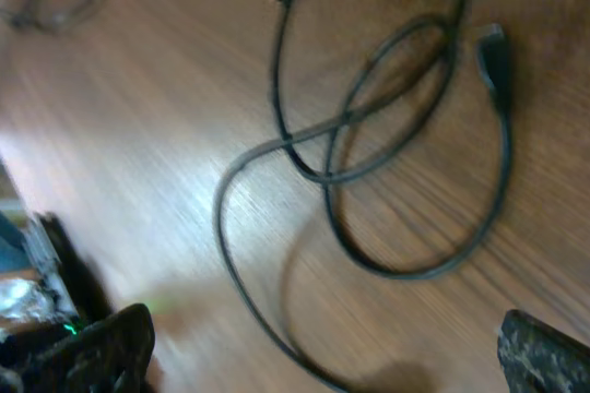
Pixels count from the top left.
Compared with the jaws, the black plug seen at (493, 44) is off to the right.
Looking down the gripper's axis, the fingertips are behind the black plug seen at (493, 44) by 132 millimeters.
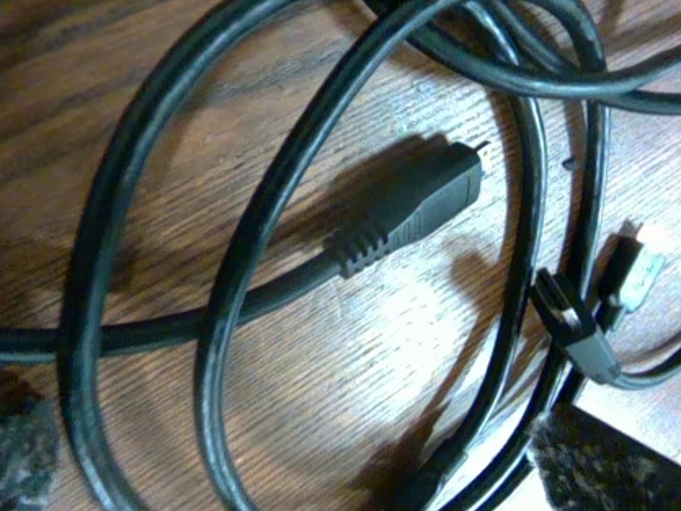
Compared with the jaws, the plug seen at (430, 190) is off to the right.
Looking down the gripper's axis, the fingertips are behind the plug seen at (430, 190) by 38 millimeters.
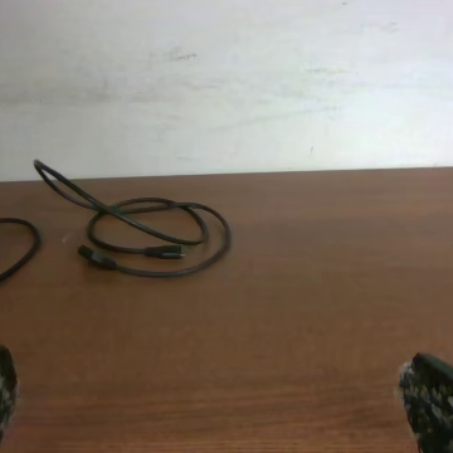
Compared with the jaws, the black plug seen at (96, 258) is off to the left.
Looking down the gripper's axis, the fingertips are behind the small plug seen at (169, 252) by 314 millimeters.
